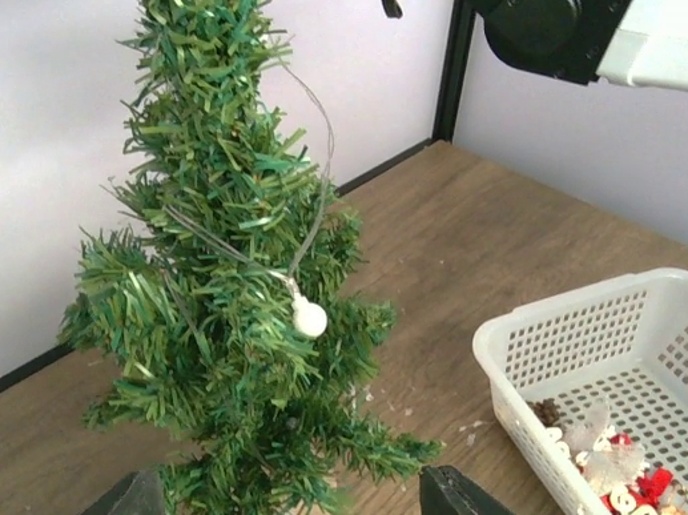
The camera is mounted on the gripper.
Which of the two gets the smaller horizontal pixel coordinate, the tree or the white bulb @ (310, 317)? The tree
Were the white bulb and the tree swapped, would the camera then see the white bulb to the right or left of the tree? Left
